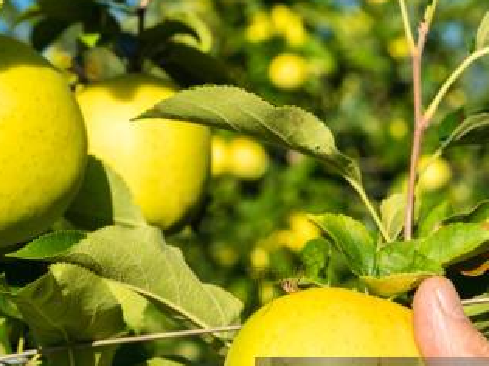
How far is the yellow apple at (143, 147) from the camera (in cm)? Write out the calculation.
Edge pixels: (77, 88), (187, 218)
True span ~ 6.9 cm
Span in the image = sqrt((187 - 77)**2 + (218 - 88)**2) = 170 px
Focal length ~ 1470 px
Depth = focal length * true span / span in the image = 1470 * 6.9 / 170 = 59.7 cm
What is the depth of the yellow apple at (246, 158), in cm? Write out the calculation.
Edge pixels: (249, 138), (249, 180)
True span ~ 3.0 cm
Span in the image = 180 - 138 = 42 px
Depth = focal length * true span / span in the image = 1470 * 3.0 / 42 = 105.0 cm
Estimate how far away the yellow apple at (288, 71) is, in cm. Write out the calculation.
Edge pixels: (267, 71), (310, 71)
True span ~ 3.2 cm
Span in the image = 310 - 267 = 43 px
Depth = focal length * true span / span in the image = 1470 * 3.2 / 43 = 109.4 cm
